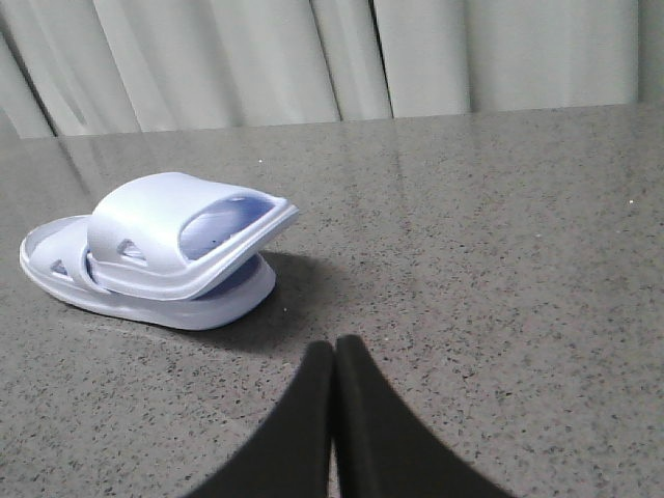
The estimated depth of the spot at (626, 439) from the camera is 218 mm.
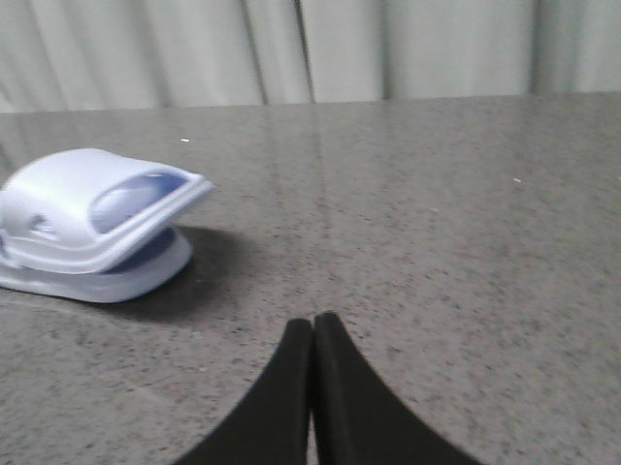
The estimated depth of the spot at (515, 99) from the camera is 529 mm.
